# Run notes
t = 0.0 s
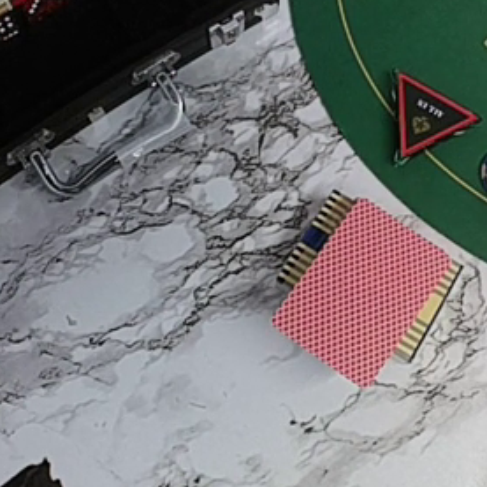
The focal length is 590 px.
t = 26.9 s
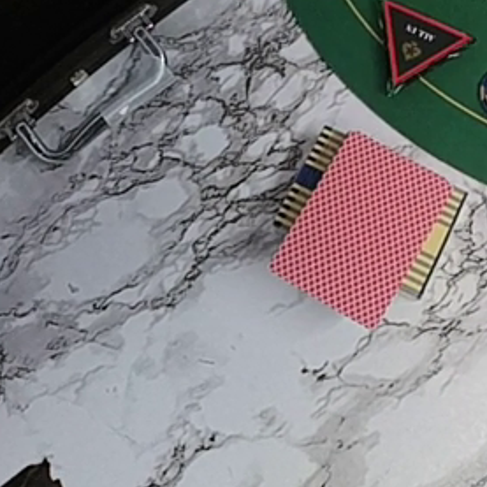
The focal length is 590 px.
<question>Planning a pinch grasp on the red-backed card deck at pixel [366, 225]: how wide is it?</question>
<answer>approximately 2.5 inches</answer>
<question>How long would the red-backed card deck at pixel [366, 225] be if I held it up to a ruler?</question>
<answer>approximately 3.5 inches</answer>
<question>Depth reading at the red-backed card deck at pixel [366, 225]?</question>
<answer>approximately 12.0 inches</answer>
